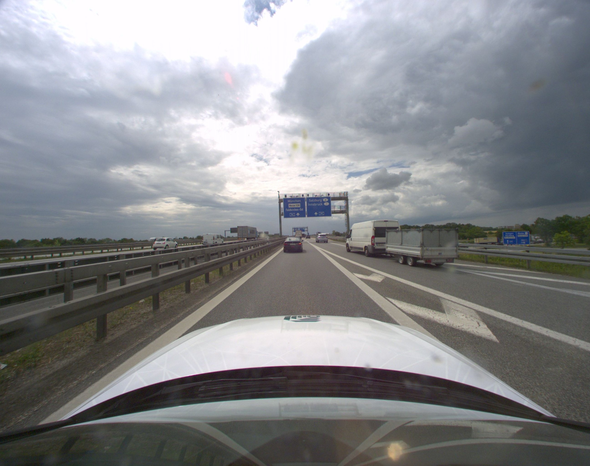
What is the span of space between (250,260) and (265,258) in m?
1.58

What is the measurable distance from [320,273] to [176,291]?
4843 mm

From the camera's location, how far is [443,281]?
6858 millimetres

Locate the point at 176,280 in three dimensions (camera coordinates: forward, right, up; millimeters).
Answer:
(5052, -2802, -1094)

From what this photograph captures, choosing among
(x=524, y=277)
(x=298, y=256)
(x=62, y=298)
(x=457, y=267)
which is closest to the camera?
(x=62, y=298)

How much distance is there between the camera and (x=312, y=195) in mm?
48978

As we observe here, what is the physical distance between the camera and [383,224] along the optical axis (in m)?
13.7

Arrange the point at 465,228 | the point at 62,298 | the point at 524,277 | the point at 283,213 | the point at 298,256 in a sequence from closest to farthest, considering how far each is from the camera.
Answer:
the point at 62,298
the point at 524,277
the point at 465,228
the point at 298,256
the point at 283,213

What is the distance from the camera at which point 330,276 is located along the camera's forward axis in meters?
7.82

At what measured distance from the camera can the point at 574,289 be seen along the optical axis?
20.0ft

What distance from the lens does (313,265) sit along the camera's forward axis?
1091cm

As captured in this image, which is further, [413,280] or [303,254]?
[303,254]

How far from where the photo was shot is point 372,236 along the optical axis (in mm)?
14029

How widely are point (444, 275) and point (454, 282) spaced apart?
4.45 ft

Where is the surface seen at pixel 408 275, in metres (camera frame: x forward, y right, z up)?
(7.92, 3.90, -1.55)

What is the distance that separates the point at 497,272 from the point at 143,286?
38.5 ft

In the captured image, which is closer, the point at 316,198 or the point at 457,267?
the point at 457,267

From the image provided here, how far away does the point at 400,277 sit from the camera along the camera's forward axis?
746cm

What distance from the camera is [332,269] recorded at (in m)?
9.44

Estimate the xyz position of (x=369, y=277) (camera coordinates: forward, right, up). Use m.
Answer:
(7.65, 2.45, -1.55)

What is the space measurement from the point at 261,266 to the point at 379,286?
237 inches

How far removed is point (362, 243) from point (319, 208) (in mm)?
31891

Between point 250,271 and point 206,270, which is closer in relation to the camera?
point 206,270
